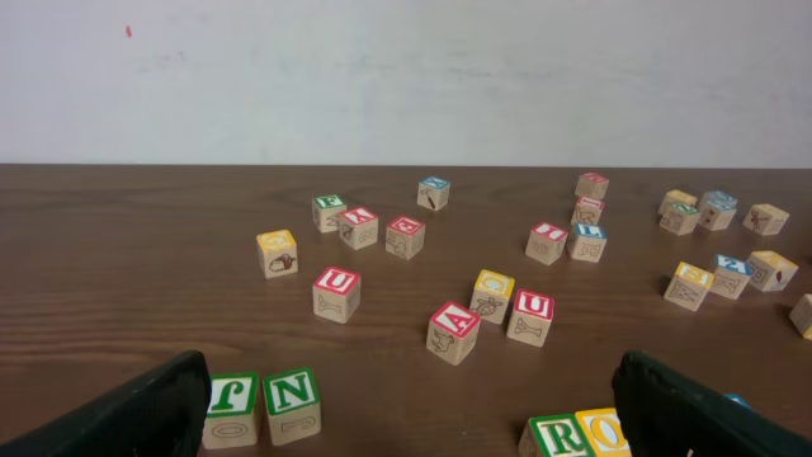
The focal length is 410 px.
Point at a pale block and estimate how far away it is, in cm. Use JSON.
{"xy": [292, 391], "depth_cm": 24.5}
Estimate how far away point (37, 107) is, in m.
0.50
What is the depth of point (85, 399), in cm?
26.1
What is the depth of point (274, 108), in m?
0.56
